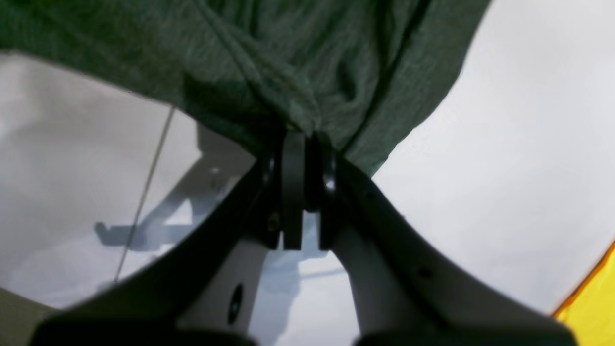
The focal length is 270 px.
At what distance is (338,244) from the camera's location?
0.293ft

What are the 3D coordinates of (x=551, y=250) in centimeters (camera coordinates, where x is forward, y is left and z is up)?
(21.9, -19.8, -6.3)

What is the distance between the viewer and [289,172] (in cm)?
9.2

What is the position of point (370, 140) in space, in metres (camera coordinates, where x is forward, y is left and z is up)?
(0.138, -0.032, 0.016)

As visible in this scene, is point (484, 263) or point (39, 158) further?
point (484, 263)

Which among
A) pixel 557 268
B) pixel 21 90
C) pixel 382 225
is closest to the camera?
pixel 382 225

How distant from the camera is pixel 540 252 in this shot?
0.715 feet

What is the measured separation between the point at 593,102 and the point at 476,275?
0.469 ft

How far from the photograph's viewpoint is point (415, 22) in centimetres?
12.3

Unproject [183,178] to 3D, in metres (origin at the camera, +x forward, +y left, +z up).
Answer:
(0.150, 0.069, -0.003)

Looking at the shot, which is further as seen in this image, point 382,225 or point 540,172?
point 540,172

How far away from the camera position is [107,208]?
0.495 feet

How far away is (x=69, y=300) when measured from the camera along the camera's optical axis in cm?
17.4

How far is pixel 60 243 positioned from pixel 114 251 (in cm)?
2.9

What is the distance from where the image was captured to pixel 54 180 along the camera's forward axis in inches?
5.54

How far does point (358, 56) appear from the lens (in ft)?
0.409

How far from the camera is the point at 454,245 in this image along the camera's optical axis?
202 mm

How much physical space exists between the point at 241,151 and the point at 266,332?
154 millimetres

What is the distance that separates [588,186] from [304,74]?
0.732 feet

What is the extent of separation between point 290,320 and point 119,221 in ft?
0.465

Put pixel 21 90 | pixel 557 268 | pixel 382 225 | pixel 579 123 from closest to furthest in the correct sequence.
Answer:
1. pixel 382 225
2. pixel 21 90
3. pixel 579 123
4. pixel 557 268

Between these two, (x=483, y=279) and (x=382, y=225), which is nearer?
(x=382, y=225)
